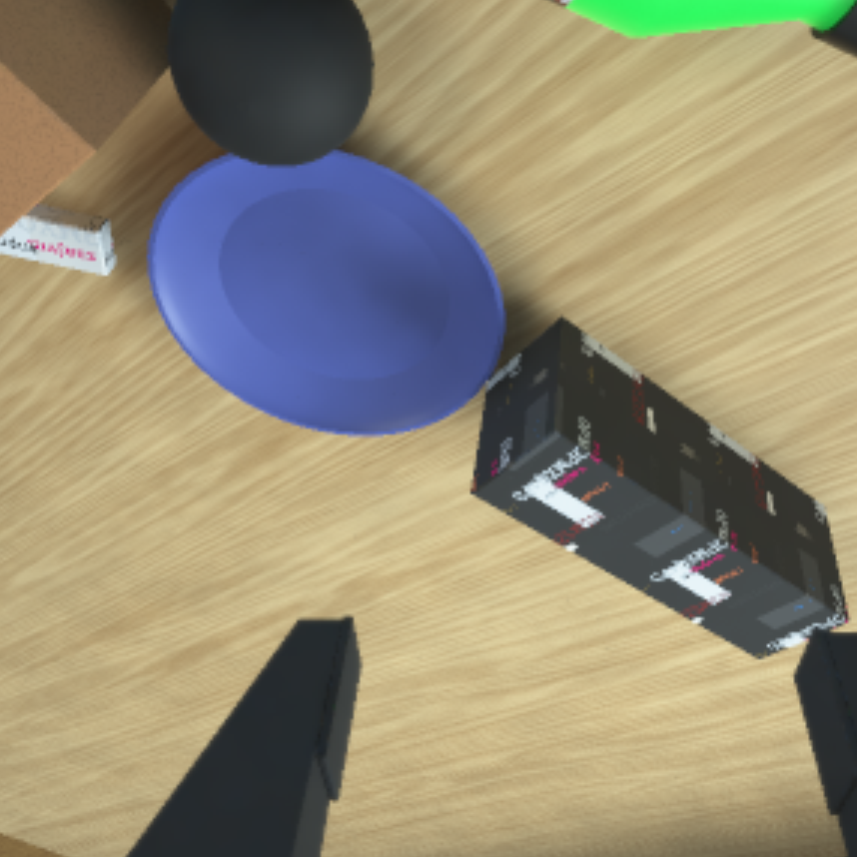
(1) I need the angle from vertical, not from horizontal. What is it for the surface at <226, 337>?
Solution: about 63 degrees
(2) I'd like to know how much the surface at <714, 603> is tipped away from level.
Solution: about 0 degrees
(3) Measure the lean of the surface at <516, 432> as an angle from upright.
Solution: about 0 degrees
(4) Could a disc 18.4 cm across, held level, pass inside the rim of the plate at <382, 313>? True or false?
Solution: false
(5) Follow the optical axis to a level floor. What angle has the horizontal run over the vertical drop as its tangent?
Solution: about 47 degrees
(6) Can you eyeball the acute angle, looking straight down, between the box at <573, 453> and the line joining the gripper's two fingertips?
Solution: about 39 degrees
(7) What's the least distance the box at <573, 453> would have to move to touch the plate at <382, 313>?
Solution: about 0.6 cm
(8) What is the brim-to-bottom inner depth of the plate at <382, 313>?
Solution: about 1.2 cm
